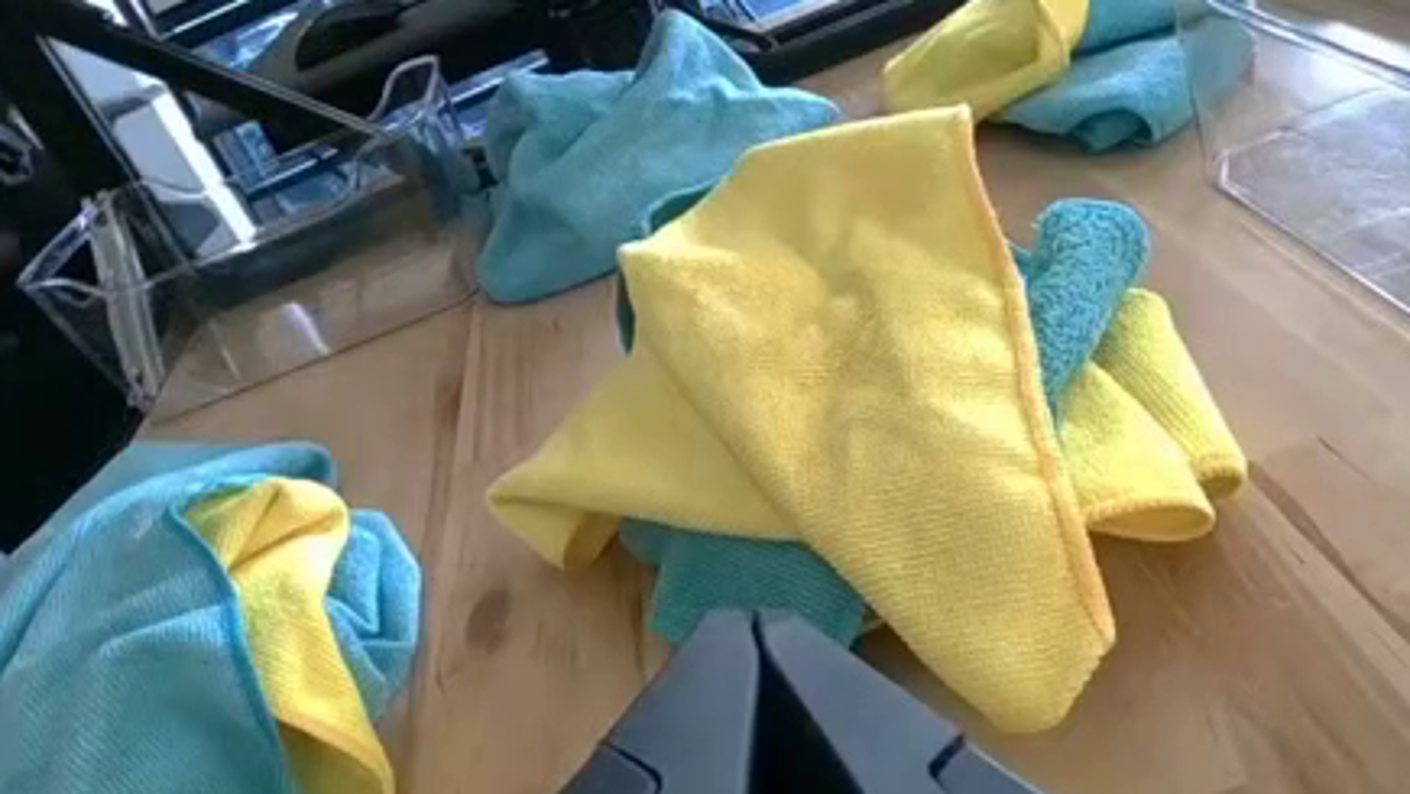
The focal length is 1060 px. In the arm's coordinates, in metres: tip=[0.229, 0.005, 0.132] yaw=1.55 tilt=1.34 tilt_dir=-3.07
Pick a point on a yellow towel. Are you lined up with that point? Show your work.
Yellow towel: pixel (818, 406)
Going straight down, the gripper lands: below the image
Offset right in the image ≈ 0.003 m
Offset up in the image ≈ 0.170 m
Image right, in the arm's axes = (cos(yaw), sin(yaw)) = (cos(1.55), sin(1.55)) = (0.021, 1.000)
Image up, in the arm's axes = (-sin(yaw), cos(yaw)) = (-1.000, 0.021)
Move = offset right × image right + offset up × image up = 0.003 × (0.021, 1.000) + 0.170 × (-1.000, 0.021) = (-0.170, 0.007) m
New position = tip + move = (0.229, 0.005) + (-0.170, 0.007) = (0.059, 0.012) m
Distance to move = √((-0.170)² + 0.007²) = 0.170 m
Lined up (within 0.02 m)? 0.170 ≥ 0.02, so no
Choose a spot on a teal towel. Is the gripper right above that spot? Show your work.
Teal towel: pixel (82, 753)
Going straight down, the gripper lands: below the image
Offset right in the image ≈ -0.212 m
Offset up in the image ≈ 0.112 m
Image right, in the arm's axes = (cos(yaw), sin(yaw)) = (cos(1.55), sin(1.55)) = (0.021, 1.000)
Image up, in the arm's axes = (-sin(yaw), cos(yaw)) = (-1.000, 0.021)
Move = offset right × image right + offset up × image up = -0.212 × (0.021, 1.000) + 0.112 × (-1.000, 0.021) = (-0.116, -0.210) m
New position = tip + move = (0.229, 0.005) + (-0.116, -0.210) = (0.113, -0.205) m
Distance to move = √((-0.116)² + (-0.210)²) = 0.240 m
Lined up (within 0.02 m)? 0.240 ≥ 0.02, so no
